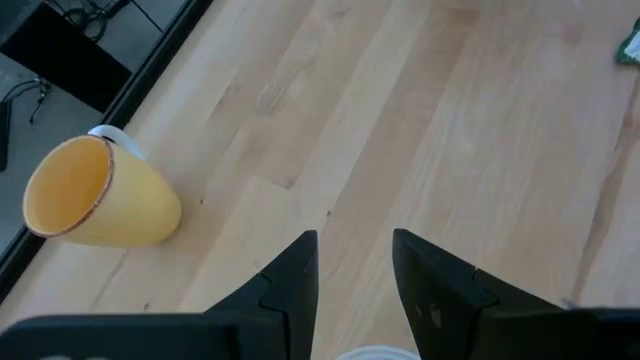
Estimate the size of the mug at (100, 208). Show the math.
Real span ≈ 10.1 cm
Opposite edges: (52, 150), (131, 245)
Span in pixels = sqrt((131 - 52)^2 + (245 - 150)^2) = 124 px
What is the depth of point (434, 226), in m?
0.264
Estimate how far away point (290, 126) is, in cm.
33.9
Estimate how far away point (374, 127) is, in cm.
31.2
